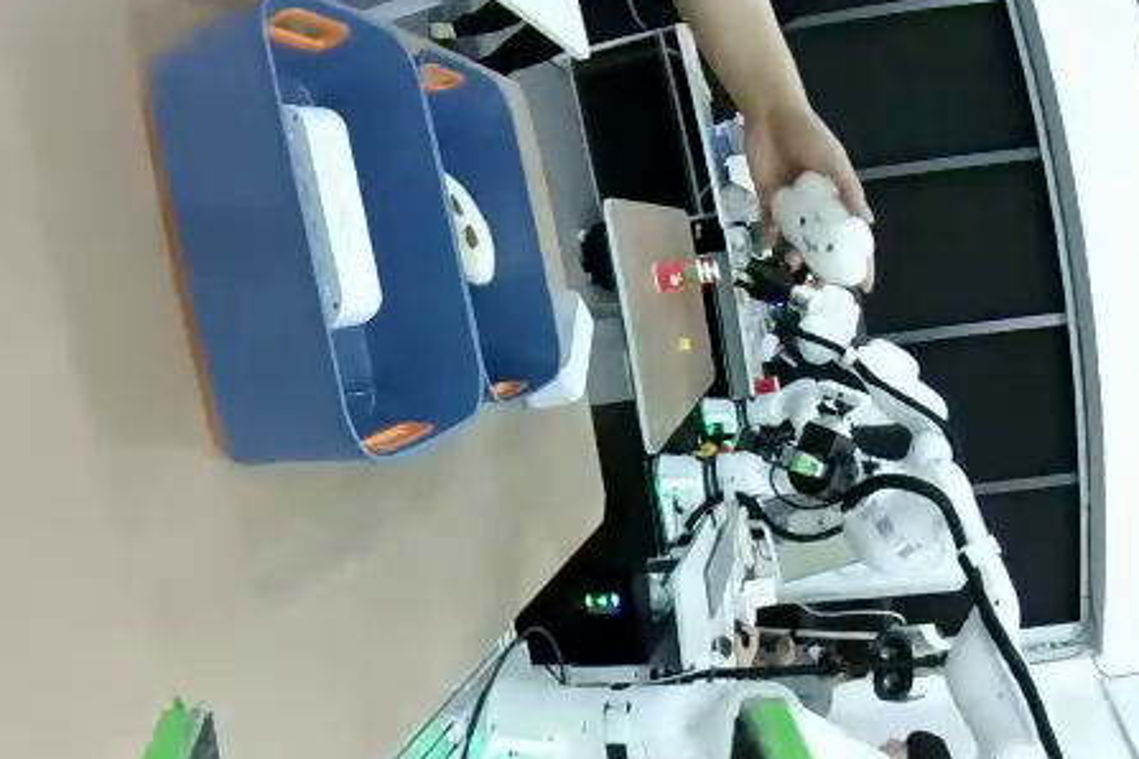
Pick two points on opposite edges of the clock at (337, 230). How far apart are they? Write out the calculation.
Physical size ≈ 13.1 cm
Endpoints: (312, 108), (357, 325)
Size in the image = √((357 - 312)² + (325 - 108)²) = 222 px
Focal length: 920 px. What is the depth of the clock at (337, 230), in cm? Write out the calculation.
Distance = focal length × physical size / size in the image = 920 × 13.1 / 222 = 54.3 cm
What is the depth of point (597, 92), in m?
4.333
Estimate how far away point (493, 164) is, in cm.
81.3
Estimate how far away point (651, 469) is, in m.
1.967
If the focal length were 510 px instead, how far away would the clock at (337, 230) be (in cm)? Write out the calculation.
Distance = focal length × physical size / size in the image = 510 × 13.1 / 222 = 30.1 cm
